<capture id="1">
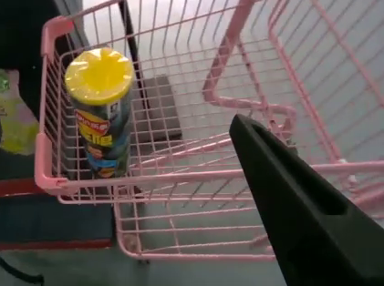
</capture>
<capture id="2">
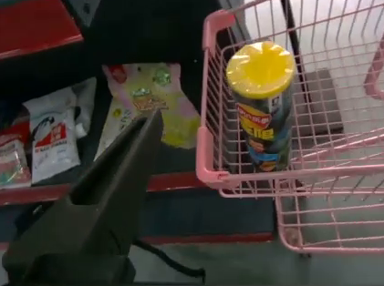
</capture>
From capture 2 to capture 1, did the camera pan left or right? Right.
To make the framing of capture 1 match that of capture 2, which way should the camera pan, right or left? Left.
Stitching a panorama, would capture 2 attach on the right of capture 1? No.
